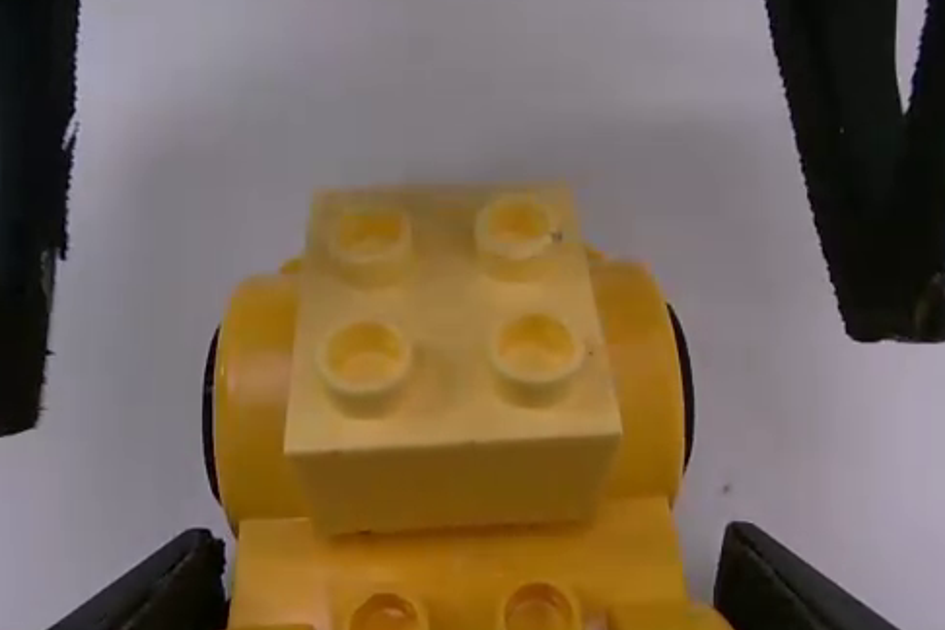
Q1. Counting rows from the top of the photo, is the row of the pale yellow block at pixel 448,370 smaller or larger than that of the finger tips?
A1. smaller

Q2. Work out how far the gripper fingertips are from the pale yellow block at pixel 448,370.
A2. 3.3 cm

